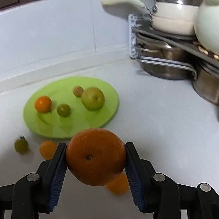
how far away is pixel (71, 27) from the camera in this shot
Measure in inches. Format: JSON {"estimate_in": 17.2}
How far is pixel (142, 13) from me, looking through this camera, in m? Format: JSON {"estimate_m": 0.493}
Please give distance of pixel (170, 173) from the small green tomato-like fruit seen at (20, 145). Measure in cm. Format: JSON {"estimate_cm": 25.8}
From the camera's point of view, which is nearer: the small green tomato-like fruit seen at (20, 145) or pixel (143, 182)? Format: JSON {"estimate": "pixel (143, 182)"}
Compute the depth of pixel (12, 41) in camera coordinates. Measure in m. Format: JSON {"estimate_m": 0.379}
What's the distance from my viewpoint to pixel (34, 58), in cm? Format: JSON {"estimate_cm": 44.1}
